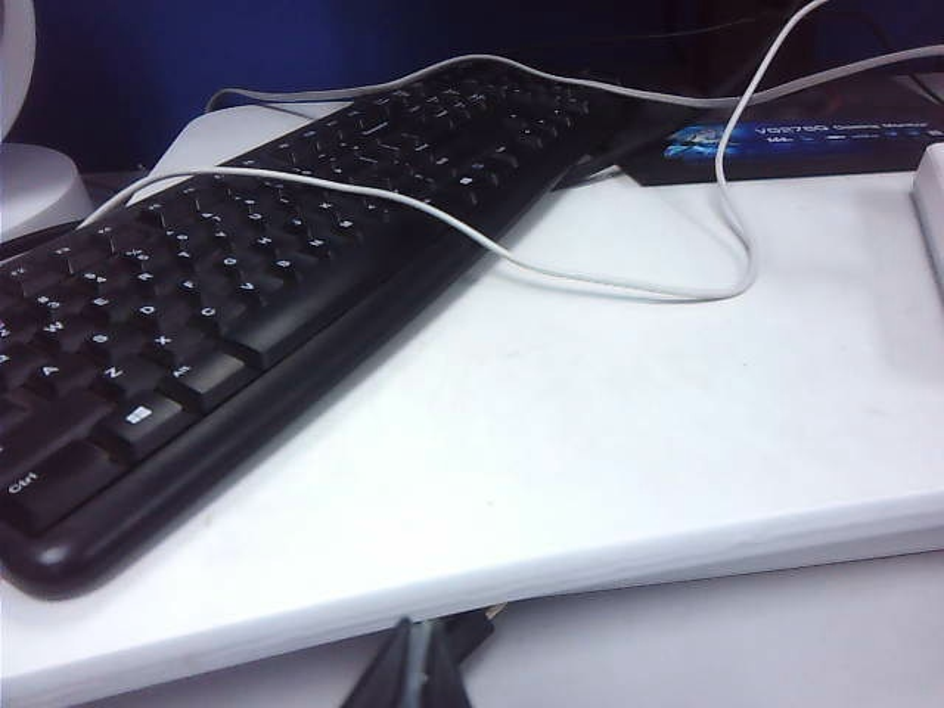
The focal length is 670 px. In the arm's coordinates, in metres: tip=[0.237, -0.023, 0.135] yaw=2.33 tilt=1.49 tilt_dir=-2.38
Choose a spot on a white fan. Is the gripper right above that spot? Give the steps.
White fan: at (44, 195)
Where the gripper would land: below the picture
Gap right in the picture ≈ -0.237 m
Gap up in the picture ≈ 0.294 m
Picture right, in the arm's axes = (cos(yaw), sin(yaw)) = (cos(2.33), sin(2.33)) = (-0.688, 0.725)
Picture up, in the arm's axes = (-sin(yaw), cos(yaw)) = (-0.725, -0.688)
Move = gap right × picture right + gap up × picture up = -0.237 × (-0.688, 0.725) + 0.294 × (-0.725, -0.688) = (-0.050, -0.374) m
Goal = tip + move = (0.237, -0.023) + (-0.050, -0.374) = (0.187, -0.397) m
Distance to move = √((-0.050)² + (-0.374)²) = 0.377 m
Lined up (within 0.02 m)? 0.377 ≥ 0.02, so no
